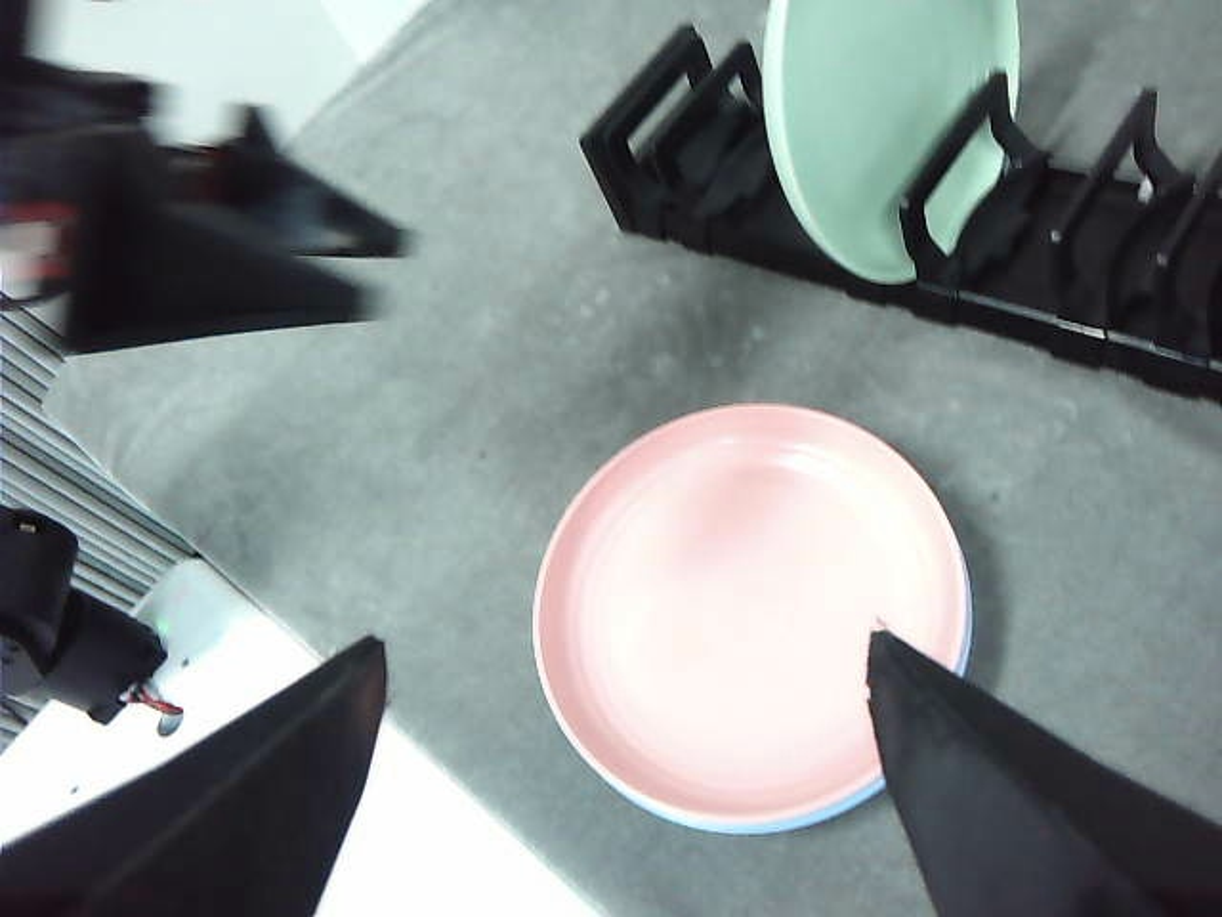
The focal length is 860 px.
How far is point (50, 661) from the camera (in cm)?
49.0
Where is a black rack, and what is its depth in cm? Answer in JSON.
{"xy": [1093, 266], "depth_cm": 42.7}
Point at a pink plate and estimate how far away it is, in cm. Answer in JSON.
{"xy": [722, 572], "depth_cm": 43.7}
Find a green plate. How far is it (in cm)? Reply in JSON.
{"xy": [867, 77], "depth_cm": 43.5}
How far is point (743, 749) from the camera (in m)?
0.386
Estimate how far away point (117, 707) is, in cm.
53.3
